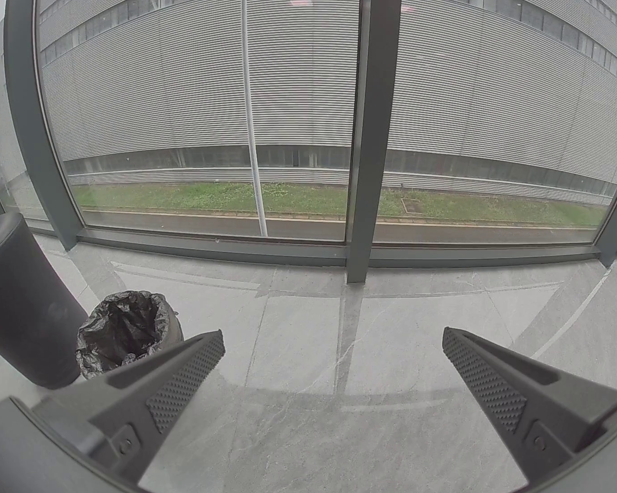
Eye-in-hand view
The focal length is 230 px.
[request] Tell me the distance from the camera to point [386, 244].
[reply] Depth: 89.6 cm.
[request] Depth-wise, point [265, 180] or point [342, 375]: which comes first?
[reply] Point [342, 375], I think.
[request] Of point [288, 203] and point [206, 415], which is a longer way from the camera?
[reply] Point [288, 203] is further away.
[request] Depth check: which is nearer the camera, point [206, 235] or point [211, 419]?
[reply] Pretty sure it's point [211, 419].
